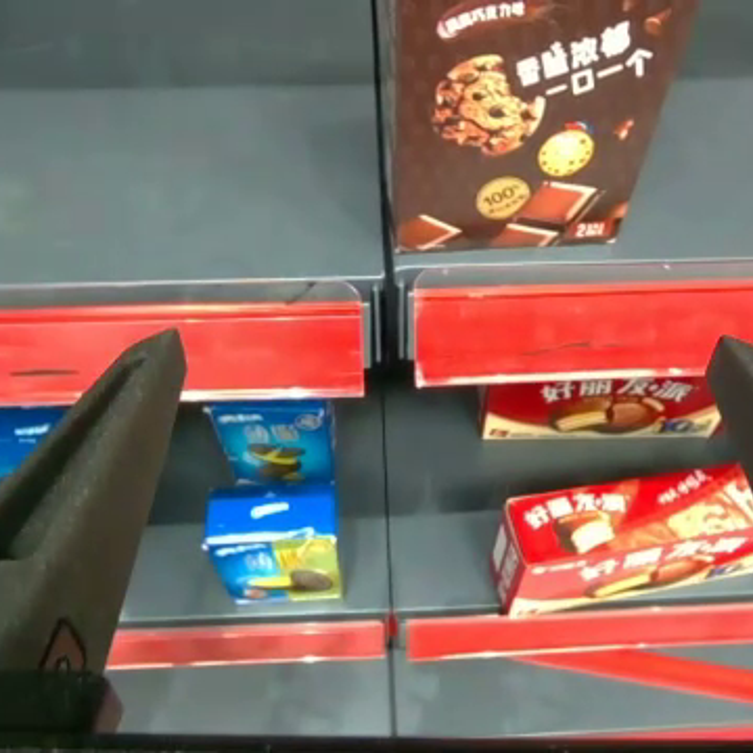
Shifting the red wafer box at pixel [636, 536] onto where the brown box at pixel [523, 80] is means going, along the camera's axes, 0.136 meters left, 0.209 meters up and 0.295 meters back.
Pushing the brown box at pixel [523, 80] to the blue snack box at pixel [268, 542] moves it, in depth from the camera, farther
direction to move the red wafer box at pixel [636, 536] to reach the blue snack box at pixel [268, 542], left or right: left
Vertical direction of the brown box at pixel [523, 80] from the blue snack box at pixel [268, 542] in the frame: up
